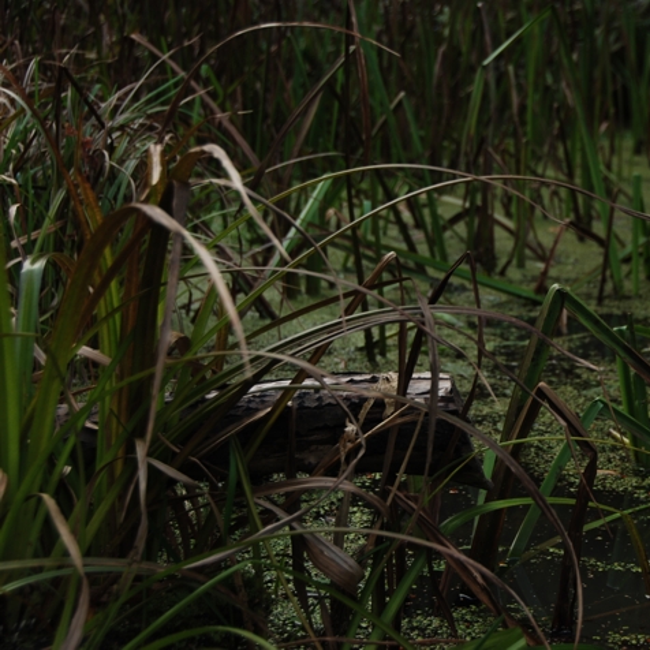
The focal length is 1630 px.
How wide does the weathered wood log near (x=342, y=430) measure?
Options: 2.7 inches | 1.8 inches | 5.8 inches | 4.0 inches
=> 5.8 inches
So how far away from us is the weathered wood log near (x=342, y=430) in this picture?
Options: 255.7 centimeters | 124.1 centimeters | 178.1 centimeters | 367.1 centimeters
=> 255.7 centimeters
